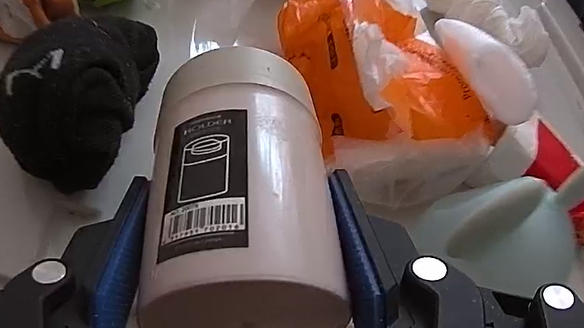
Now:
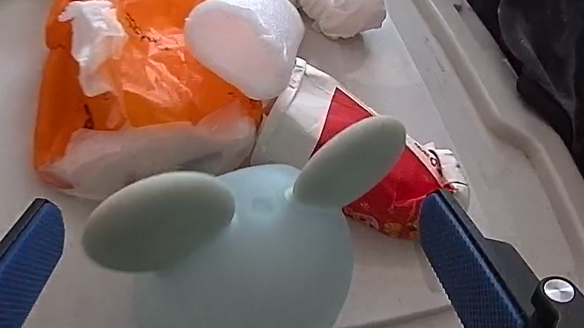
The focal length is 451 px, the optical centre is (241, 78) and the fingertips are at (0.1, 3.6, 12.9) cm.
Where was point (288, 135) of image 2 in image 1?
[511, 155]
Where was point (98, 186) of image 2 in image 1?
[370, 188]
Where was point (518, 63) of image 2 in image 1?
out of view
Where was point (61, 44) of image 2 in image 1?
[305, 54]
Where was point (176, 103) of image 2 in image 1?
[443, 122]
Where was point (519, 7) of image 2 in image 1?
out of view
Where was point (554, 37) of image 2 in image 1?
out of view
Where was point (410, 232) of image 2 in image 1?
out of view
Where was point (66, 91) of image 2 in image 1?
[318, 99]
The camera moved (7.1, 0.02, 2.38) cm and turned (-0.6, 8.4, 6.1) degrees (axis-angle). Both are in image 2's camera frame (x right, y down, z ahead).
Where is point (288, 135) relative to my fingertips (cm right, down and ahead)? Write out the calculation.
In image 1: (511, 155)
Lens distortion: too large to triangulate
Estimated depth ~ 14.3 cm
Right of the camera = (x - centre x) * depth / focal length = (288 - 241) * 14.3 / 451 = 1.5 cm
Down from the camera = (y - centre y) * depth / focal length = (135 - 78) * 14.3 / 451 = 1.8 cm
Offset = (right, down, depth) - fingertips = (1.5, 1.8, 14.3) - (0.1, 3.6, 12.9) = (1.4, -1.8, 1.4) cm
Between the fingers? no
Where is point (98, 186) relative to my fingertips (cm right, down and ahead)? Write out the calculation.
In image 1: (370, 188)
Lens distortion: small
Without the rotation = (370, 188) rotated by (0.6, -8.4, -6.1) degrees = (311, 169)
Disparity in x = 311 - 98 = 213 px
Pixels from centre = 311 - 241 = 70 px
Depth = (focal length * move right - pixels from centre * move ahead) / disparity = (451 * 7.1 - 70 * 2.38) / 213 = (3202.1 - 166.6) / 213 = 3035.5 / 213 = 14.3 cm
Right of the camera ~ -4.8 cm
Down from the camera ~ 3.6 cm
Offset = (right, down, depth) - fingertips = (-4.8, 3.6, 14.3) - (0.1, 3.6, 12.9) = (-4.9, 0.0, 1.4) cm
Between the fingers? maybe
